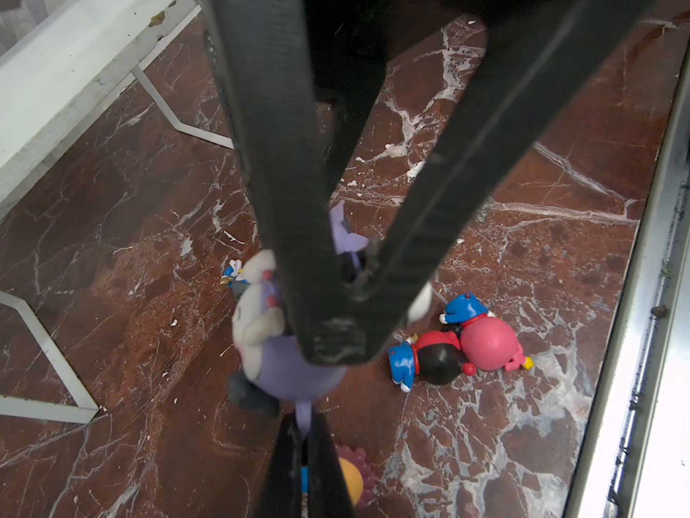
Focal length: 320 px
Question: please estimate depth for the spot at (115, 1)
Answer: 229 mm

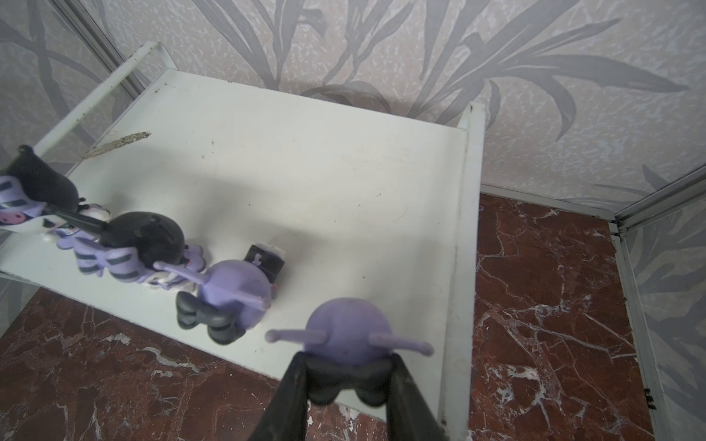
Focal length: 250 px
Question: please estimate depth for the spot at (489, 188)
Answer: 589 mm

